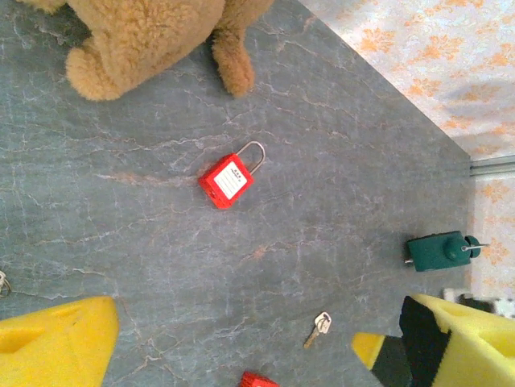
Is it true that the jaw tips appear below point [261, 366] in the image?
no

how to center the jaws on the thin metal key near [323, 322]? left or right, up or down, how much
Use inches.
right by 3.4 inches, down by 10.2 inches

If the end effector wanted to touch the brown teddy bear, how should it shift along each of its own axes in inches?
left by 2.8 inches, up by 2.9 inches, forward by 5.6 inches

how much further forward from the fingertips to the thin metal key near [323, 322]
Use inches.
9.1 inches

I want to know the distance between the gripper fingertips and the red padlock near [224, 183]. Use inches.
9.0 inches

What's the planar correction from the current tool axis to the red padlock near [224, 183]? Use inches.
left by 1.3 inches, down by 2.2 inches

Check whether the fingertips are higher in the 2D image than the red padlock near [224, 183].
no

